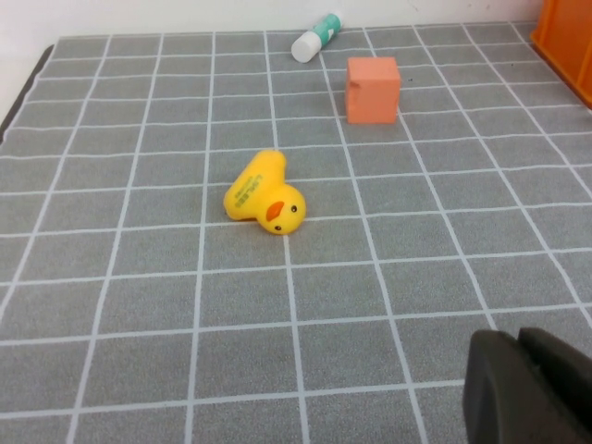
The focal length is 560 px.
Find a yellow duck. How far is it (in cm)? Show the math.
Position in the image: (260, 196)
Edges: (240, 173), (302, 220)
Size in the image = √((302 − 240)² + (220 − 173)²) = 78 px
Real size ≈ 4.4 cm
Depth = focal length × real size ÷ size in the image = 560 × 4.4 ÷ 78 = 31.6 cm
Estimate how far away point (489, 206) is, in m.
0.352
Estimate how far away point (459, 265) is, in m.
0.313
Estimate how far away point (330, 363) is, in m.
0.265
